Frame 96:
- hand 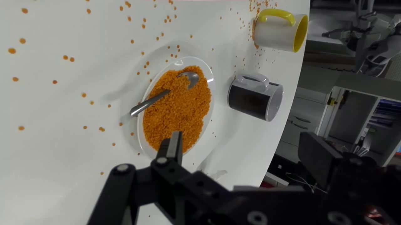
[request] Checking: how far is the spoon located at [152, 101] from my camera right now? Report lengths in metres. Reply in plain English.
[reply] The distance from the camera to the spoon located at [152, 101] is 0.300 meters.
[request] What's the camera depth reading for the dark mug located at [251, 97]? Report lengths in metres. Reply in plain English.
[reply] From the viewpoint of this photo, the dark mug located at [251, 97] is 0.468 meters away.
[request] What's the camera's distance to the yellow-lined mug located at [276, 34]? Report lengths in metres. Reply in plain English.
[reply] Along the camera's viewing axis, the yellow-lined mug located at [276, 34] is 0.476 meters out.
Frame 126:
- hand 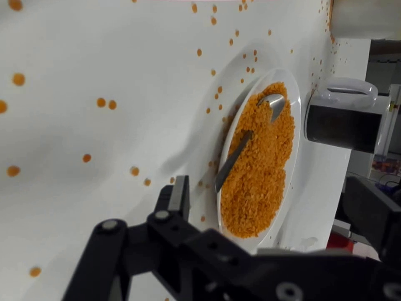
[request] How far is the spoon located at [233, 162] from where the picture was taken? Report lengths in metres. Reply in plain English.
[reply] The distance between the lens and the spoon located at [233, 162] is 0.219 meters.
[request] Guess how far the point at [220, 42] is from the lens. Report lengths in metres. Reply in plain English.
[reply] The camera sees the point at [220, 42] at a depth of 0.205 meters.
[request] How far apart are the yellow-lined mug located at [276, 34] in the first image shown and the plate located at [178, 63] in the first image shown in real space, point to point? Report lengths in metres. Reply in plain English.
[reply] Straight-line distance, the yellow-lined mug located at [276, 34] in the first image shown to the plate located at [178, 63] in the first image shown: 0.271 meters.
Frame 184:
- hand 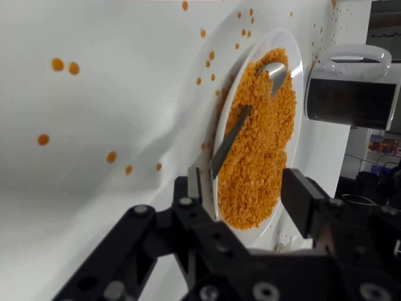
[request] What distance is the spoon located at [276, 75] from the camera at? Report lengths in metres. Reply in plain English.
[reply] The distance between the lens and the spoon located at [276, 75] is 0.248 meters.
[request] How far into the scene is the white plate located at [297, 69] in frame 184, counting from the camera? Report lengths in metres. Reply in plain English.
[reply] As far as I can tell, the white plate located at [297, 69] in frame 184 is 0.283 meters from the camera.
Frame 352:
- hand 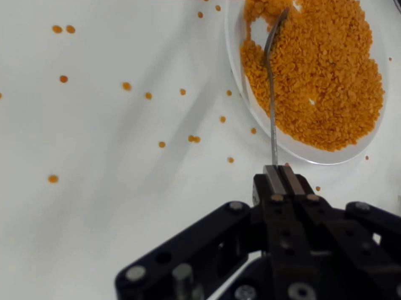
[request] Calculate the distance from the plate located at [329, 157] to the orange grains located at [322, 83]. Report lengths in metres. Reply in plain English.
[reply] A straight line from the plate located at [329, 157] to the orange grains located at [322, 83] would be 0.064 meters long.
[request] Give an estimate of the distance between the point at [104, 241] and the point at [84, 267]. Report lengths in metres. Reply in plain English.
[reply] The vector from the point at [104, 241] to the point at [84, 267] has a length of 0.015 meters.
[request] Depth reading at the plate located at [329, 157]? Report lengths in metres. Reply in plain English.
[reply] The range from the camera to the plate located at [329, 157] is 0.232 meters.
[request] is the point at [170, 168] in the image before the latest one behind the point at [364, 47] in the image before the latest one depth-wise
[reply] no
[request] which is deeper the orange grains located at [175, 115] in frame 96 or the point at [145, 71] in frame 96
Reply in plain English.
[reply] Between the orange grains located at [175, 115] in frame 96 and the point at [145, 71] in frame 96, the more distant from the lens is the orange grains located at [175, 115] in frame 96.
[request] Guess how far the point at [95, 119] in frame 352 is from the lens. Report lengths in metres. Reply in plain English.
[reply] The distance from the camera to the point at [95, 119] in frame 352 is 0.165 meters.
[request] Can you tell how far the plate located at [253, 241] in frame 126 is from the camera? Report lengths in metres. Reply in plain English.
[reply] Seen from the camera, the plate located at [253, 241] in frame 126 lies at a depth of 0.306 meters.
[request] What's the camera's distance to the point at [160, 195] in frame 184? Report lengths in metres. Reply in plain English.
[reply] Looking through the camera, the point at [160, 195] in frame 184 is about 0.165 meters away.
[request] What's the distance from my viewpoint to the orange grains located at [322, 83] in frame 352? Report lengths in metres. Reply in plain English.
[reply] The orange grains located at [322, 83] in frame 352 is at a depth of 0.241 meters.
